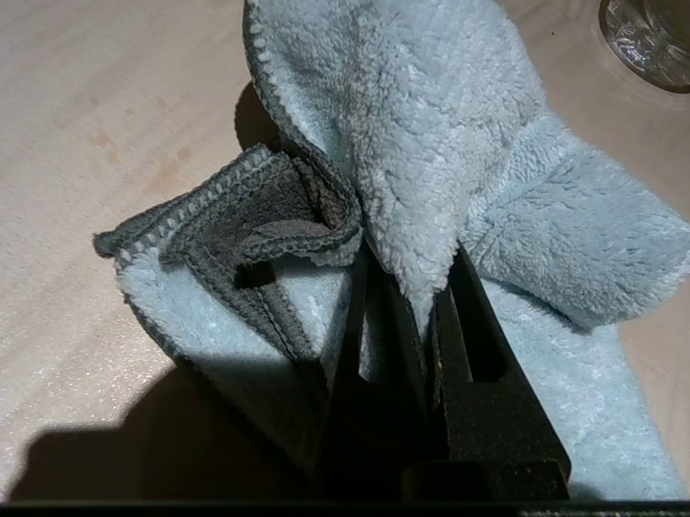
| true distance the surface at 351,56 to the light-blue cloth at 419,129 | 2.3 centimeters |
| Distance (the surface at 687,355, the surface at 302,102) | 14.9 centimeters |
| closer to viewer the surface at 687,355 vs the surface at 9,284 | the surface at 9,284 |
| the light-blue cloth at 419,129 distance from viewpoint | 10.0 centimeters |
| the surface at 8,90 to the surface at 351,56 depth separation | 2.4 centimeters |
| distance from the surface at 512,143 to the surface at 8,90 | 13.4 centimeters |
